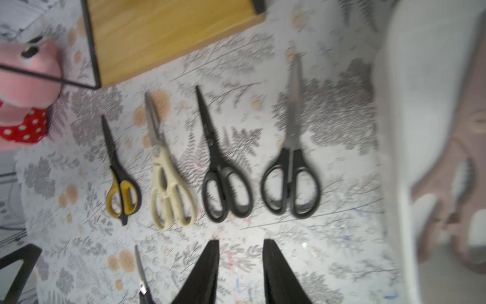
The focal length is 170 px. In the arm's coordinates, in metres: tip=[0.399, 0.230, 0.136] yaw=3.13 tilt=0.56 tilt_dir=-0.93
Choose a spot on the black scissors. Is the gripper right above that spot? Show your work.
Black scissors: at (221, 169)
Going straight down, the gripper lands at: (277, 193)
Error right in the image ≈ -0.069 m
Error up in the image ≈ 0.025 m
Image right, in the arm's axes = (cos(yaw), sin(yaw)) = (cos(3.13), sin(3.13)) = (-1.000, 0.012)
Image up, in the arm's axes = (-sin(yaw), cos(yaw)) = (-0.012, -1.000)
Move = error right × image right + error up × image up = -0.069 × (-1.000, 0.012) + 0.025 × (-0.012, -1.000) = (0.069, -0.026) m
Target = tip + move = (0.399, 0.230) + (0.069, -0.026) = (0.468, 0.204) m
Length of the move = √(0.069² + (-0.026)²) = 0.074 m
Lined up (within 0.02 m)? 0.074 ≥ 0.02, so no
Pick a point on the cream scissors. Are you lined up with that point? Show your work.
Cream scissors: at (167, 188)
Going straight down, the gripper lands at: (277, 193)
Error right in the image ≈ -0.157 m
Error up in the image ≈ -0.005 m (measured parallel to the ground, though from here the point appears above the landing spot)
Image right, in the arm's axes = (cos(yaw), sin(yaw)) = (cos(3.13), sin(3.13)) = (-1.000, 0.012)
Image up, in the arm's axes = (-sin(yaw), cos(yaw)) = (-0.012, -1.000)
Move = error right × image right + error up × image up = -0.157 × (-1.000, 0.012) + (-0.005) × (-0.012, -1.000) = (0.157, 0.003) m
Target = tip + move = (0.399, 0.230) + (0.157, 0.003) = (0.556, 0.233) m
Length of the move = √(0.157² + 0.003²) = 0.157 m
Lined up (within 0.02 m)? 0.157 ≥ 0.02, so no
